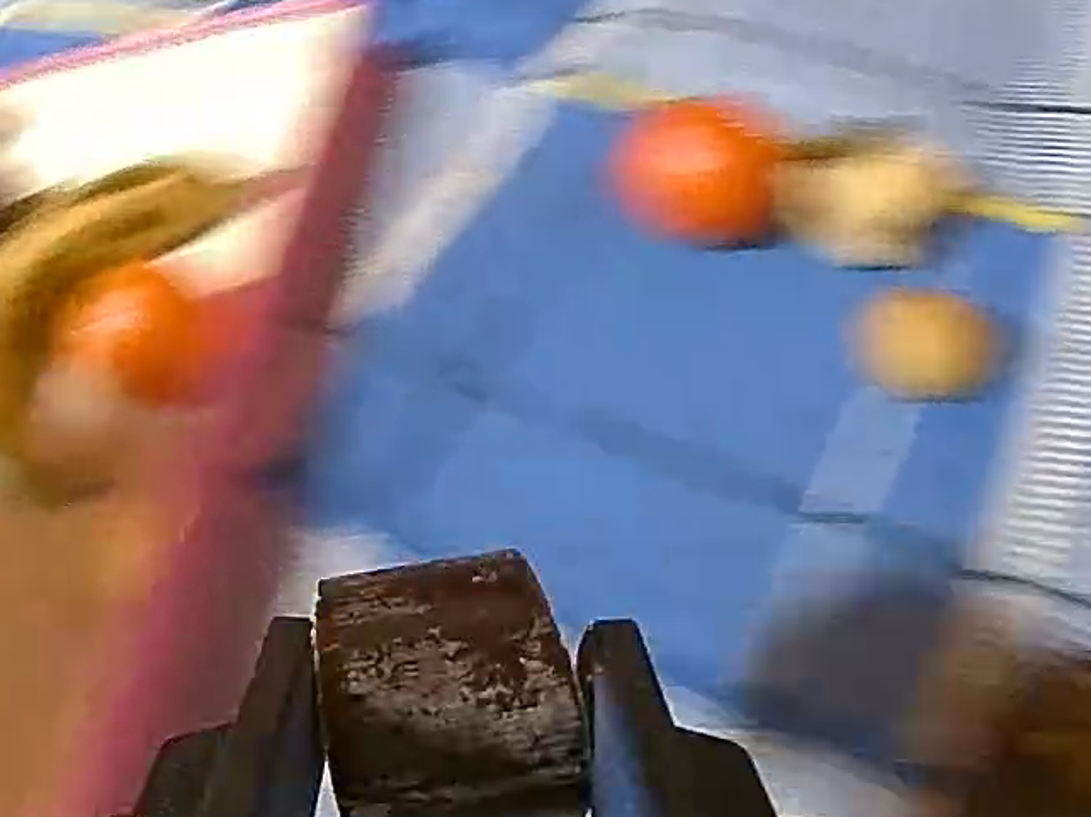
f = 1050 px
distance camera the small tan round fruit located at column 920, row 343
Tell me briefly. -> Roughly 21.1 centimetres from the viewpoint.
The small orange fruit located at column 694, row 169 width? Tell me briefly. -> About 4.2 centimetres, judging by the image.
